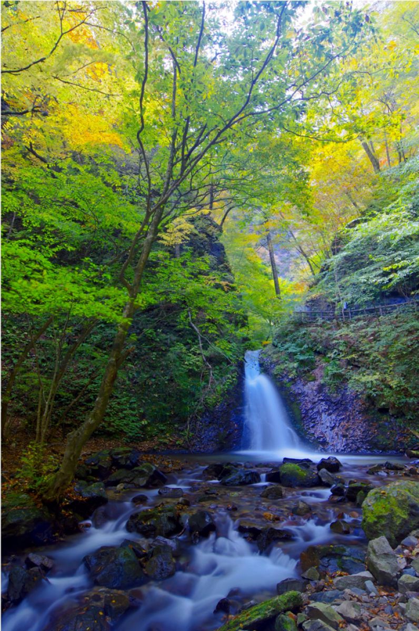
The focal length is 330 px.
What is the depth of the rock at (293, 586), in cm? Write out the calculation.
Opposite edges: (276, 587), (307, 583)
Real size ≈ 34.0 cm
Apparent size = √((307 - 276)² + (587 - 583)²) = 31 px
Depth = focal length · real size / apparent size = 330 · 34.0 / 31 = 361.9 cm
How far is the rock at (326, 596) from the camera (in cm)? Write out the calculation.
Opposite edges: (309, 599), (343, 594)
Real size ≈ 33.5 cm
Apparent size = √((343 - 309)² + (599 - 594)²) = 34 px
Depth = focal length · real size / apparent size = 330 · 33.5 / 34 = 325.1 cm
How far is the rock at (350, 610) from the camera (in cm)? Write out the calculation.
Opposite edges: (336, 610), (361, 610)
Real size ≈ 20.8 cm
Apparent size = 361 - 336 = 25 px
Depth = focal length · real size / apparent size = 330 · 20.8 / 25 = 274.6 cm
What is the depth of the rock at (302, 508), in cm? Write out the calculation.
Opposite edges: (291, 509), (311, 509)
Real size ≈ 32.8 cm
Apparent size = 311 - 291 = 20 px
Depth = focal length · real size / apparent size = 330 · 32.8 / 20 = 541.2 cm
